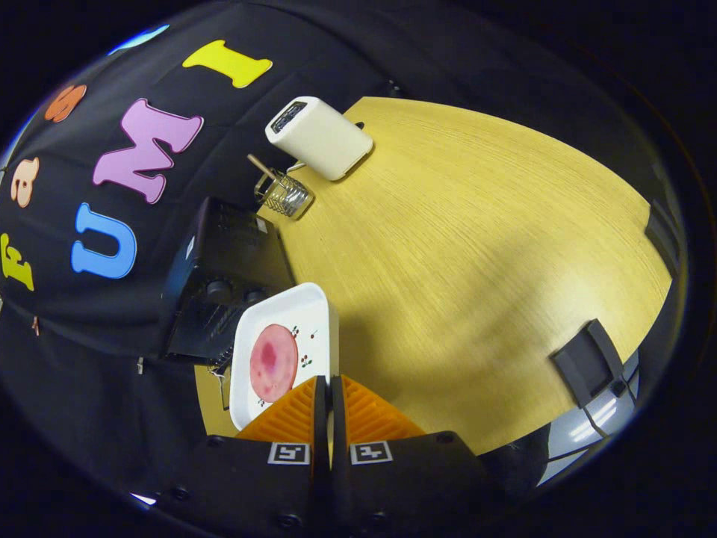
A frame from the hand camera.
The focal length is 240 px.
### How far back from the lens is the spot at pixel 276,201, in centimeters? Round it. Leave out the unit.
49

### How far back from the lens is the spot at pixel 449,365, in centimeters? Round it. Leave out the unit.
23

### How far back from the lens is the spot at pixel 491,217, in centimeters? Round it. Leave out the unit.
25

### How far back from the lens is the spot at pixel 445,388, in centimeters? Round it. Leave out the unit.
22

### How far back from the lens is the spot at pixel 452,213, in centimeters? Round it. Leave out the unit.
29

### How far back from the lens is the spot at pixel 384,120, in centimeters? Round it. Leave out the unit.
46

